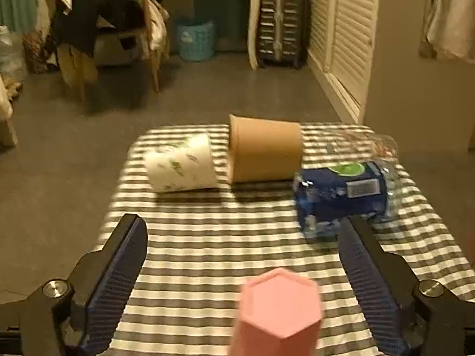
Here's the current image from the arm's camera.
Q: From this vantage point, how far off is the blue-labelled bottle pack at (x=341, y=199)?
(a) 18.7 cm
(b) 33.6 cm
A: b
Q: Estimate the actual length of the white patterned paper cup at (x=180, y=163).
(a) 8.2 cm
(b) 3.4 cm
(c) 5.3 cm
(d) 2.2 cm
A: a
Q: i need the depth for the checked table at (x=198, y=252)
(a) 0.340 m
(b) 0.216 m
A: a
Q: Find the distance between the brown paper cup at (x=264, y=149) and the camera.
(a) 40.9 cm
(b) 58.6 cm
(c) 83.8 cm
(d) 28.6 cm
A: a
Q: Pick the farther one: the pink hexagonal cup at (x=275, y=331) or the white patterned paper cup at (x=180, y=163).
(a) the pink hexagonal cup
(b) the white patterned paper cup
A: b
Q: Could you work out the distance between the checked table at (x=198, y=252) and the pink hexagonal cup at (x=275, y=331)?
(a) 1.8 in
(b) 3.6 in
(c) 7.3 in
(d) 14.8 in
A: c
